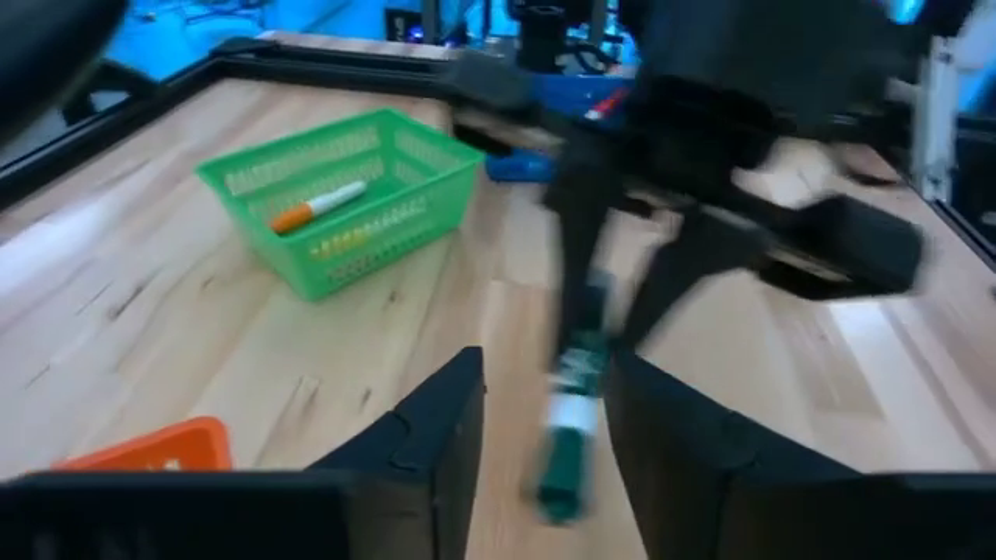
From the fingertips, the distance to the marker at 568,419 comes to 2.3 inches.
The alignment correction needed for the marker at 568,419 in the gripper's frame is 0.5 inches right and 1.6 inches down.
